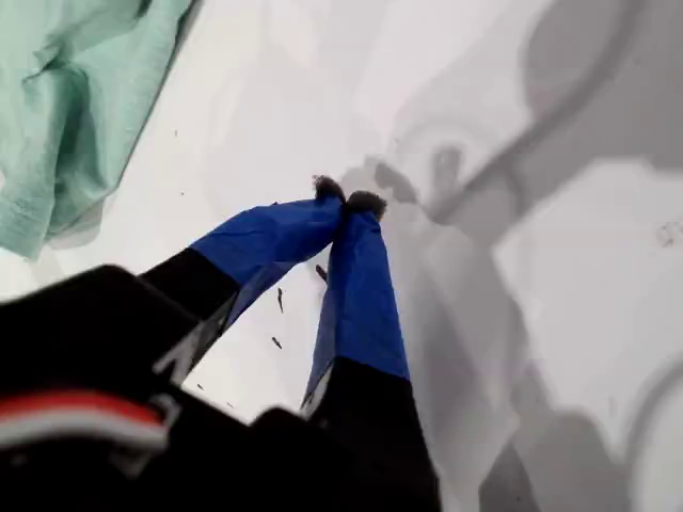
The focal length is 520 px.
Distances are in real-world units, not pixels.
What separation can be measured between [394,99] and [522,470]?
0.411ft

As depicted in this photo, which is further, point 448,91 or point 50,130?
point 50,130

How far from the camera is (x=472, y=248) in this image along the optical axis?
0.539 feet

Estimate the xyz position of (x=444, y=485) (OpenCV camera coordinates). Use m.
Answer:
(0.036, 0.078, 0.180)

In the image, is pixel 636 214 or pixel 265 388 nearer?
pixel 636 214

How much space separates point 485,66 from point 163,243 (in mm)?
166

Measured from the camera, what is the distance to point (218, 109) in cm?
22.0

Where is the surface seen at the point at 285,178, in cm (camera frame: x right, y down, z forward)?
(-2.1, -3.0, 20.3)

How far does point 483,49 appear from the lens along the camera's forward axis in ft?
0.512

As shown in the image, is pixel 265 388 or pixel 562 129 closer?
pixel 562 129

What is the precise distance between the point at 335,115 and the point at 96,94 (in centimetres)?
14.2

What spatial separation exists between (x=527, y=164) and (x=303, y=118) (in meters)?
0.084

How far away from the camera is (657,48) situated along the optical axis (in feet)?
0.434

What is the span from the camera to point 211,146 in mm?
224

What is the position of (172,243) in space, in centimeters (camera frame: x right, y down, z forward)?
(-7.8, -0.6, 24.8)

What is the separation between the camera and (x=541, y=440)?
0.159 metres

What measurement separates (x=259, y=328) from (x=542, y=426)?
0.115 metres

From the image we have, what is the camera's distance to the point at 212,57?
21.9cm

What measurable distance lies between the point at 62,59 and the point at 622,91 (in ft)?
0.822

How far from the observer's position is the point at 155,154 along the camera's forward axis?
0.247m

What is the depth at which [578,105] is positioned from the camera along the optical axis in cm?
14.3
